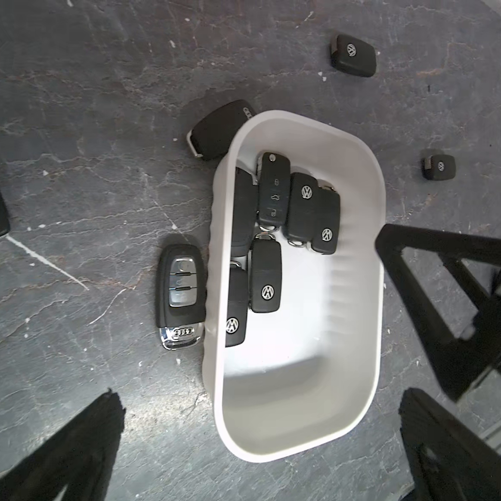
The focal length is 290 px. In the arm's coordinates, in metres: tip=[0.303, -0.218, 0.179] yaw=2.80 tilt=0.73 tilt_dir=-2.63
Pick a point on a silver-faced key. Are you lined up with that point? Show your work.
Silver-faced key: pixel (182, 296)
Going straight down, the gripper lands at: (163, 326)
Offset right in the picture ≈ 0.014 m
Offset up in the picture ≈ 0.021 m
Picture right, in the arm's axes = (cos(yaw), sin(yaw)) = (cos(2.80), sin(2.80)) = (-0.942, 0.335)
Picture up, in the arm's axes = (-sin(yaw), cos(yaw)) = (-0.335, -0.942)
Move = offset right × picture right + offset up × picture up = 0.014 × (-0.942, 0.335) + 0.021 × (-0.335, -0.942) = (-0.020, -0.015) m
Goal = tip + move = (0.303, -0.218) + (-0.020, -0.015) = (0.283, -0.233) m
Length of the move = √((-0.020)² + (-0.015)²) = 0.025 m
Lined up (within 0.02 m)? 0.025 ≥ 0.02, so no
